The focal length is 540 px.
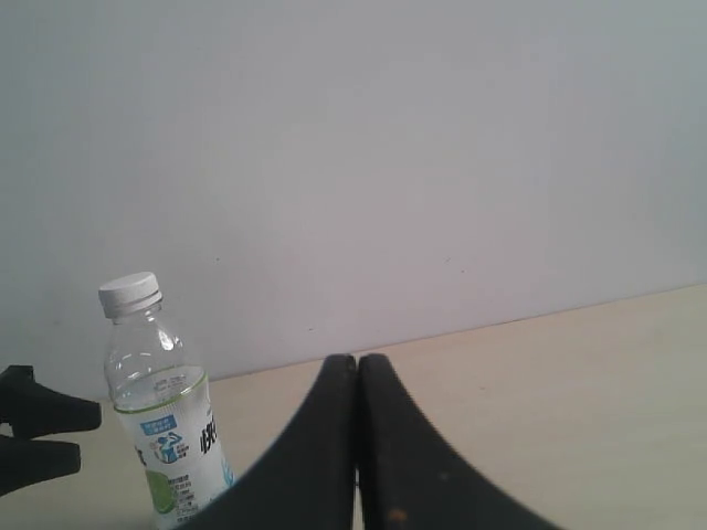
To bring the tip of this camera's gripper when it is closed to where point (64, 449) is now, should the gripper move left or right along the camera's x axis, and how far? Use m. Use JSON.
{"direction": "left", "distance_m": 0.175}

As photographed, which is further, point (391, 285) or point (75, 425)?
point (391, 285)

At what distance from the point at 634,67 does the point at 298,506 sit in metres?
0.665

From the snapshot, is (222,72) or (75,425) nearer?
(75,425)

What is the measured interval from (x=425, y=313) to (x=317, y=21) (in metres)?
0.367

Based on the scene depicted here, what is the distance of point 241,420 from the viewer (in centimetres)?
63.0

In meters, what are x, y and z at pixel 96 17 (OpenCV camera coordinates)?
(-0.273, -0.242, 0.588)

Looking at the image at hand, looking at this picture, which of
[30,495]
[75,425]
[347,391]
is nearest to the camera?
[347,391]

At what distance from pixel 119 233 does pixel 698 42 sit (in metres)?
0.691

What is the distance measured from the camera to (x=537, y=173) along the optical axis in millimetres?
640

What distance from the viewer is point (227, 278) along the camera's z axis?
0.677 meters

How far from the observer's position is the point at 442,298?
0.686 meters

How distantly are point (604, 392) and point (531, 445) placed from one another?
103mm

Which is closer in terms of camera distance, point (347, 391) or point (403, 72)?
point (347, 391)

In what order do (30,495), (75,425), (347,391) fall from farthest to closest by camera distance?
(30,495)
(75,425)
(347,391)

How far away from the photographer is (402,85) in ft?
1.999

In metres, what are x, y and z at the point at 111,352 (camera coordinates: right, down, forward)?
(-0.174, 0.079, 0.394)

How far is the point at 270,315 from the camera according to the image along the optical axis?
69.2cm

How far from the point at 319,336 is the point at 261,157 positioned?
0.783 feet

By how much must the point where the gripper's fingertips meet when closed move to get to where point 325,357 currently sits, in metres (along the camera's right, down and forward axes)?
(-0.037, 0.115, 0.591)

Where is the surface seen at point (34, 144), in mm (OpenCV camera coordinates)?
(-362, -113, 627)

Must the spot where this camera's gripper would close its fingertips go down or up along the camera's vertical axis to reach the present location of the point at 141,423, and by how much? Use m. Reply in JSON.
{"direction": "down", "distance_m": 0.095}

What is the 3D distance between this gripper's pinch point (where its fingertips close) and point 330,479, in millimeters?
49

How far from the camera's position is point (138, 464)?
59.4cm

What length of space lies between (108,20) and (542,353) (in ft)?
1.966

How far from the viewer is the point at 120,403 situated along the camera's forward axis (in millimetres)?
391

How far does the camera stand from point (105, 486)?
568mm
